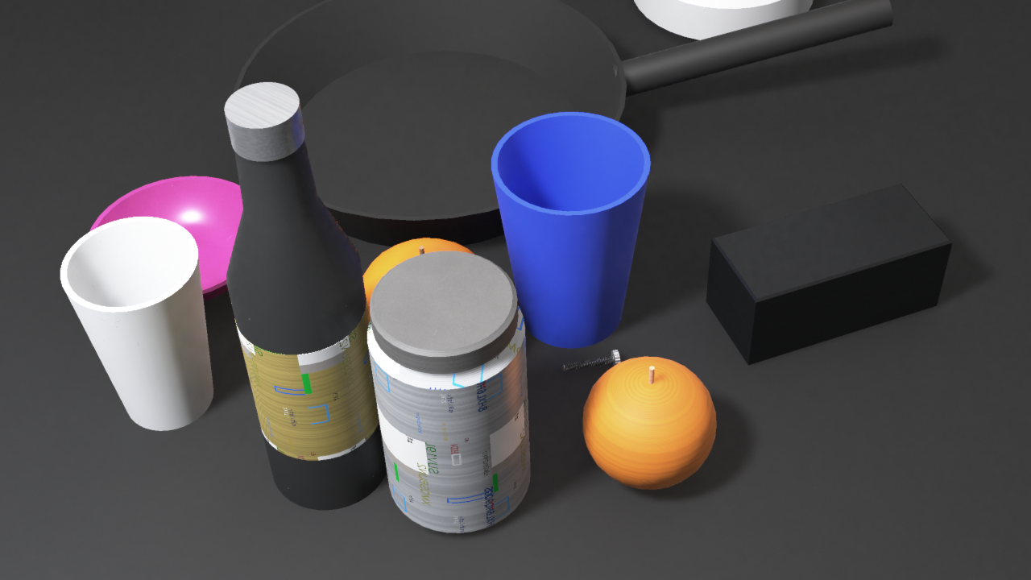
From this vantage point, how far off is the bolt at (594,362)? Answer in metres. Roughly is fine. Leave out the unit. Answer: 0.79
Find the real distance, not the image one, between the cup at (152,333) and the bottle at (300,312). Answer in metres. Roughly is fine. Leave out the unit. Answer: 0.11
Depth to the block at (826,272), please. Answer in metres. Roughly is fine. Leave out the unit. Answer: 0.77
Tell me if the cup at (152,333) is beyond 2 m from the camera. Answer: no
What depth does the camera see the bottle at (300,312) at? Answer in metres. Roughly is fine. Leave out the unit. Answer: 0.64
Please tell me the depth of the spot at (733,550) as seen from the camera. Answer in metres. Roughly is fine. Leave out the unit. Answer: 0.71
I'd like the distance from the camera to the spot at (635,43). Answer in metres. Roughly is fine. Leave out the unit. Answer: 1.00
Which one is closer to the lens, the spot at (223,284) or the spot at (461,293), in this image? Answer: spot at (461,293)
